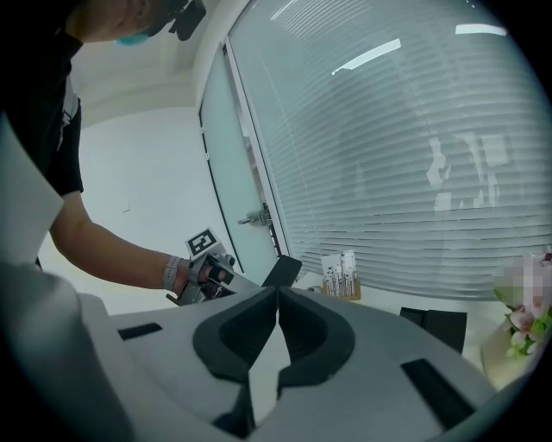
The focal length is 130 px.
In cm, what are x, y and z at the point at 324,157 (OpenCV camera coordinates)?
(14.2, -18.3, 35.1)

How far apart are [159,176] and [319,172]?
4.729 ft

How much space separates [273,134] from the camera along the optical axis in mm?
464

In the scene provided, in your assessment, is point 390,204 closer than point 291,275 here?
No

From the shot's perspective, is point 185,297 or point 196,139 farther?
point 196,139

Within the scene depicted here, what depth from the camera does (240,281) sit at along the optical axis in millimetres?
201

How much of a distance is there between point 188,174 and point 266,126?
3.560 feet

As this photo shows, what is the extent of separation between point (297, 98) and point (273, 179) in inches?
12.62

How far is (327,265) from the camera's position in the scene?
340 millimetres

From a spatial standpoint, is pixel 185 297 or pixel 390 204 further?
pixel 390 204

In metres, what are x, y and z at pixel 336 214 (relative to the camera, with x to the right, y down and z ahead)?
(0.186, -0.016, 0.381)

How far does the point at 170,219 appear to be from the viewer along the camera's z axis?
1.050 metres

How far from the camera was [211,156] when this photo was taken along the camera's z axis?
3.639ft

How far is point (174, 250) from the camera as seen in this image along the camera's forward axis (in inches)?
41.79

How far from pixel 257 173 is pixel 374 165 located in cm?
46.1

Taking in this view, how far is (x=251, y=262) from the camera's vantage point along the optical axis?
3.362 ft

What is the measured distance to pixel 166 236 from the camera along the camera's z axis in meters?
1.026

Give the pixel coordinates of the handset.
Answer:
(281, 269)
